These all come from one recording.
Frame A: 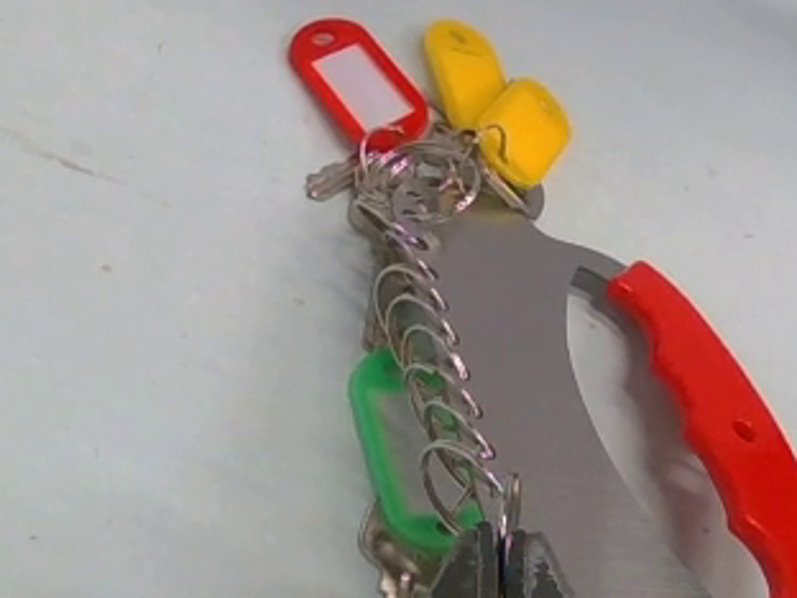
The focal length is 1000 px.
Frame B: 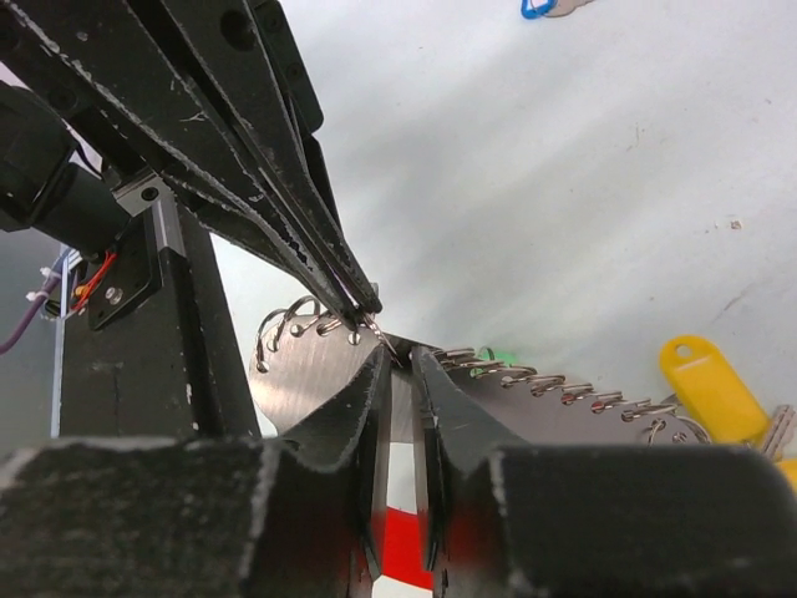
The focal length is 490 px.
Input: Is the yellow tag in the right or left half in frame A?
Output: Right.
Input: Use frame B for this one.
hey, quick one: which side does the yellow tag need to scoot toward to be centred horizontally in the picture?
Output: Left.
